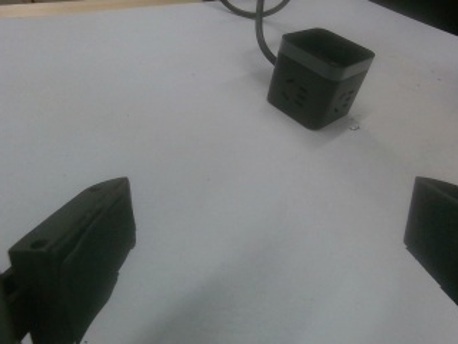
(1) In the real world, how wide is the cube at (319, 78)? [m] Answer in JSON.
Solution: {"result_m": 0.074}
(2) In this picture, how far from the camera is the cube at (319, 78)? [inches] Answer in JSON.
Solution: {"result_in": 8.9}
